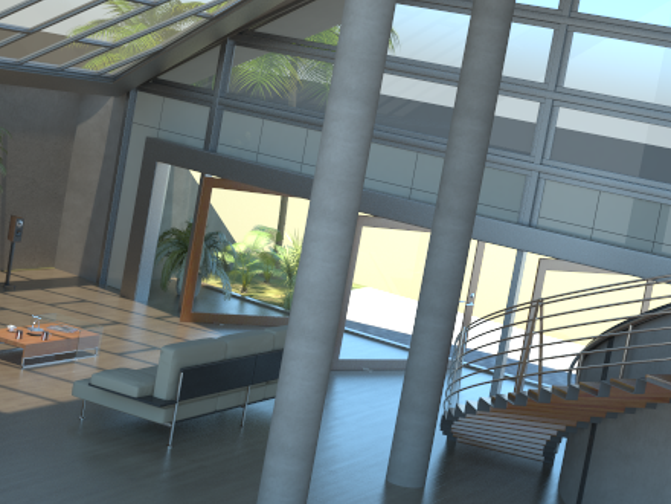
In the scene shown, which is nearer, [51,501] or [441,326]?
[51,501]

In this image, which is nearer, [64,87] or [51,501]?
[51,501]

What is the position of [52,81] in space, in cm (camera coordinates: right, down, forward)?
(-369, -224, 1834)

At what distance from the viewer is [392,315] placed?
17481 mm

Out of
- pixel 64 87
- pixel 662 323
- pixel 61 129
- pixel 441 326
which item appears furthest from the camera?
pixel 61 129

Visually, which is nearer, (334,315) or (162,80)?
(334,315)

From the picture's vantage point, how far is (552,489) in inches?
523

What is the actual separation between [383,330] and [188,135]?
4.10 m

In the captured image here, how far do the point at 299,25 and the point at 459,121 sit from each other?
6.20 m

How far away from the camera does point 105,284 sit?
2023 centimetres

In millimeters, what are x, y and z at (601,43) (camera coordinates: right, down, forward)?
(3123, -2455, 15660)

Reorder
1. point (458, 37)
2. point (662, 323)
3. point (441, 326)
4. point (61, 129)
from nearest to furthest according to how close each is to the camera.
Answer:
point (662, 323) → point (441, 326) → point (458, 37) → point (61, 129)

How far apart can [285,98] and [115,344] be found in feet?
13.1

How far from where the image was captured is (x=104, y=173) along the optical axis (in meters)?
20.2

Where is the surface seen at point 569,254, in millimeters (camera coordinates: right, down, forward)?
(2730, 28, 15630)

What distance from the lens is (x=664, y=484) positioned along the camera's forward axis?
11126 mm

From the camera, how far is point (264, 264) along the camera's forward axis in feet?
62.3

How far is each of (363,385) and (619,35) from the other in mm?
5182

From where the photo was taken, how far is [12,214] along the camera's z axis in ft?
65.2

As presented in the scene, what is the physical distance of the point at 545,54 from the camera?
52.5 ft

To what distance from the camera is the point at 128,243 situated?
19462 millimetres

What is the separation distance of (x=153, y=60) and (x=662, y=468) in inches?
394

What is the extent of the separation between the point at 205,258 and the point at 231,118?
76.3 inches
